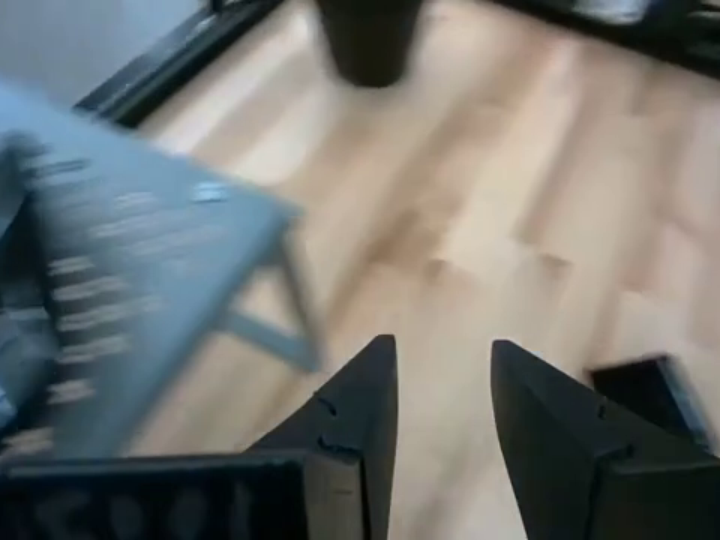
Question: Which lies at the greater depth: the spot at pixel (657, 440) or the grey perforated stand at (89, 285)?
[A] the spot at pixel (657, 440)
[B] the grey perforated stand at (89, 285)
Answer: [B]

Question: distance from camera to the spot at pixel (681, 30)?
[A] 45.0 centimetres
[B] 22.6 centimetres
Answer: [A]

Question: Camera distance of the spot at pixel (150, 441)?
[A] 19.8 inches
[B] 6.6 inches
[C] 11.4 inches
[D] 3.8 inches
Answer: [C]

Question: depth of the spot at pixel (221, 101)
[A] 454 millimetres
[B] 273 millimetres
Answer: [A]

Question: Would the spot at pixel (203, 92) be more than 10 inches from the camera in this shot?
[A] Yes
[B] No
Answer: [A]

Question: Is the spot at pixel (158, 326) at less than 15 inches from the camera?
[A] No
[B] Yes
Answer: [B]

